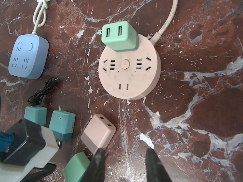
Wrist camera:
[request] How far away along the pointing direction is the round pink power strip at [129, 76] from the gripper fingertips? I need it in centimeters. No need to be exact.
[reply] About 13 cm along the axis.
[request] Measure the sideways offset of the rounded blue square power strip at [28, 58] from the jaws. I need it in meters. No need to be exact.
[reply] It comes to 0.21 m to the left.
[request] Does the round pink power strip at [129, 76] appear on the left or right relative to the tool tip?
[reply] For the round pink power strip at [129, 76], it's right.
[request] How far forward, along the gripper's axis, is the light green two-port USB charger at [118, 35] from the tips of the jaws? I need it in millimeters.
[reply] I'd say 129 mm.
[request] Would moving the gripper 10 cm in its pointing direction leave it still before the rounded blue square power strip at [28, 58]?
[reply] yes
